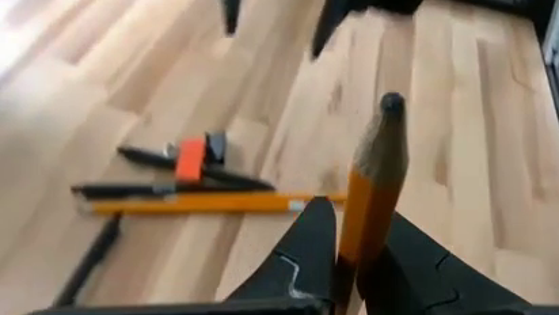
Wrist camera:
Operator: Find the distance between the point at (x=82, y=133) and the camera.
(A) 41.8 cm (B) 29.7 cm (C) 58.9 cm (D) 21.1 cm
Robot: (A) 41.8 cm
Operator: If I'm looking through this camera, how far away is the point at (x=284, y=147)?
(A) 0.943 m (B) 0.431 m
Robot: (B) 0.431 m
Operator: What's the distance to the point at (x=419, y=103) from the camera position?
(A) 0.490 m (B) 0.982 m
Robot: (A) 0.490 m
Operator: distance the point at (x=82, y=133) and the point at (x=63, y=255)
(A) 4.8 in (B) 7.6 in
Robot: (A) 4.8 in
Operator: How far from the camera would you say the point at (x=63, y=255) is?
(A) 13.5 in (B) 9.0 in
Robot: (A) 13.5 in
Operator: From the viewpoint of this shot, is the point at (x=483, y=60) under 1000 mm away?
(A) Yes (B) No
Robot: (A) Yes
